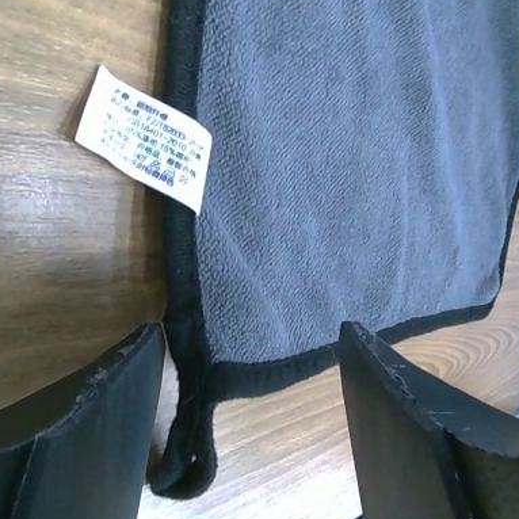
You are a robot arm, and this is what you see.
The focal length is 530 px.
Prompt: If the robot picked up the cloth at (355, 76), would it need to carry it left or right to reach the white care label at (151, 141)?
Response: left

Prompt: In the robot's view, is the white care label at (151, 141) narrower than 0.95 centimeters? Return a boolean.
Response: False

